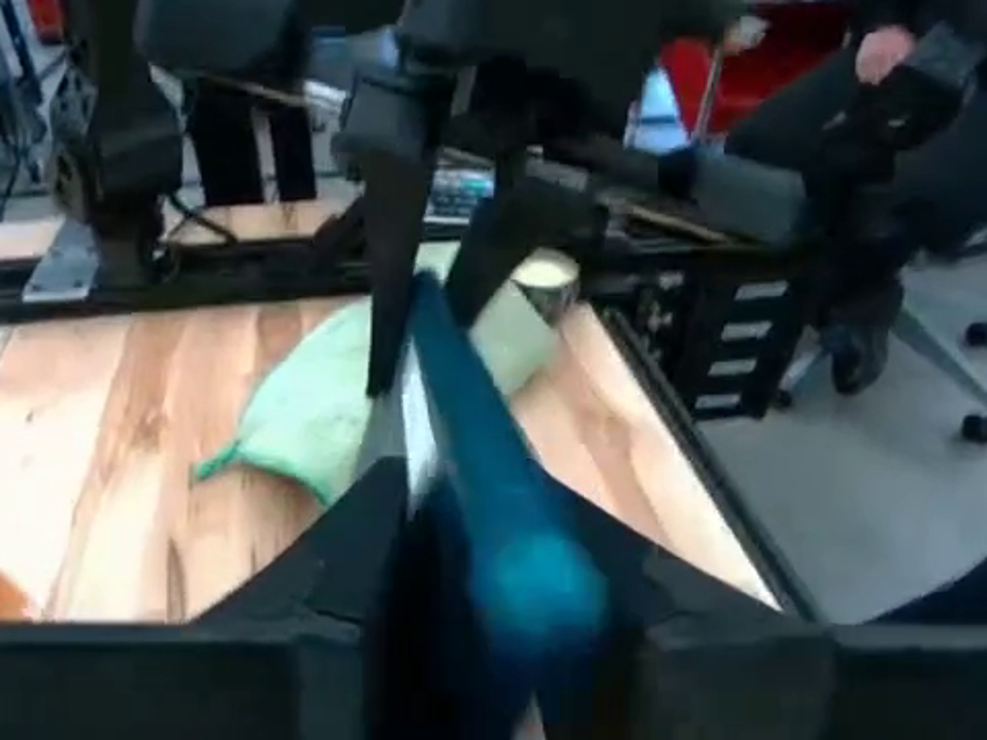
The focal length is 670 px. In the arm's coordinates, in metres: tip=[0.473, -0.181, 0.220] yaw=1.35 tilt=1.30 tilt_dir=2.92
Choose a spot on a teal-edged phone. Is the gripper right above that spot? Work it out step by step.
Teal-edged phone: at (488, 494)
Where the gripper would land: (462, 492)
Offset right in the image: about 0.000 m
Offset up in the image: about -0.024 m
Image right, in the arm's axes = (cos(yaw), sin(yaw)) = (cos(1.35), sin(1.35)) = (0.219, 0.976)
Image up, in the arm's axes = (-sin(yaw), cos(yaw)) = (-0.976, 0.219)
Move = offset right * image right + offset up * image up = 0.000 * (0.219, 0.976) + (-0.024) * (-0.976, 0.219) = (0.023, -0.005) m
Goal = tip + move = (0.473, -0.181) + (0.023, -0.005) = (0.496, -0.186) m
Length of the move = sqrt(0.023^2 + (-0.005)^2) = 0.024 m
Lined up (within 0.02 m)? 0.024 >= 0.02, so no
